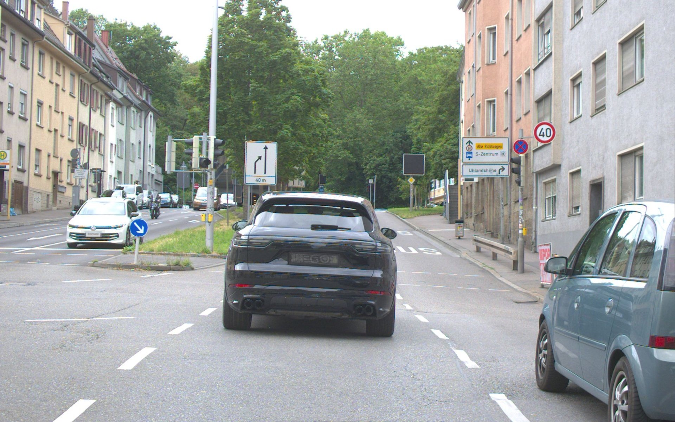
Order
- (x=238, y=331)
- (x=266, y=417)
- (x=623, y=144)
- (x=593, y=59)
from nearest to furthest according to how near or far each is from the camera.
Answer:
(x=266, y=417)
(x=238, y=331)
(x=623, y=144)
(x=593, y=59)

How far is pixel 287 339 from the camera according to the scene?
1312cm

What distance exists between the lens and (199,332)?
13.5m

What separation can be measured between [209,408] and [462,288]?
19.4 meters

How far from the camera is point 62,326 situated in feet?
44.4

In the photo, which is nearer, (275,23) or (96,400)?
(96,400)

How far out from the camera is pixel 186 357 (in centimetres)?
1097

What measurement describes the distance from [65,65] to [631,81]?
54.4 meters

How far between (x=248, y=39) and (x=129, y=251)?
52.4 feet

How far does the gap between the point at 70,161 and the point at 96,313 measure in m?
65.7

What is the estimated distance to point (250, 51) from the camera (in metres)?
49.1

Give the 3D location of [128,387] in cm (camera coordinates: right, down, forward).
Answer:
(-156, 135, 911)

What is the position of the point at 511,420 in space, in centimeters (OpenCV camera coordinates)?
(126, 151, 857)

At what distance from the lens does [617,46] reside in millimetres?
30332

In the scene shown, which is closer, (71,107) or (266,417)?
(266,417)

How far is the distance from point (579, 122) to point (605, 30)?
3.98 m

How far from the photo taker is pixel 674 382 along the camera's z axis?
21.4 feet

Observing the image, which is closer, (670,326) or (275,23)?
(670,326)

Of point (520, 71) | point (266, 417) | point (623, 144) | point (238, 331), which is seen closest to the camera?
point (266, 417)

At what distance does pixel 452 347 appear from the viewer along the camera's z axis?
44.3 ft

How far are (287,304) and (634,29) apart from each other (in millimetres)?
18323

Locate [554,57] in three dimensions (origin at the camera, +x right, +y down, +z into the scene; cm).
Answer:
(705, -477, 3874)

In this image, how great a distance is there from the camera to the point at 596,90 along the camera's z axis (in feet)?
107
